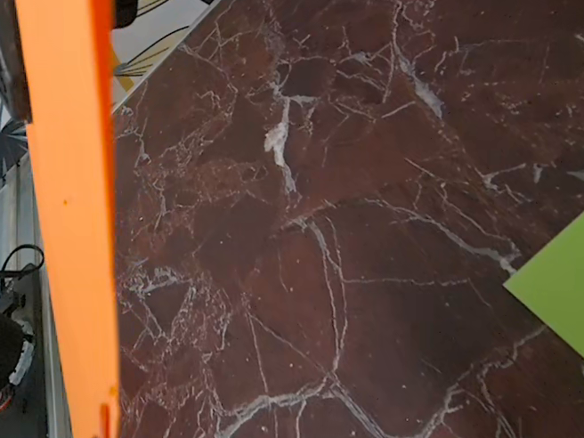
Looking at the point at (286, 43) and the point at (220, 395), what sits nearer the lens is the point at (220, 395).
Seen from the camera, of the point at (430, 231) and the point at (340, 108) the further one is the point at (340, 108).
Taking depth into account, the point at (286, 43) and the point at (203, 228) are 0.170 m apart.
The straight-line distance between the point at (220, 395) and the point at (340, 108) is 0.202 m.
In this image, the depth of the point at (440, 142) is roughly 0.394 m.
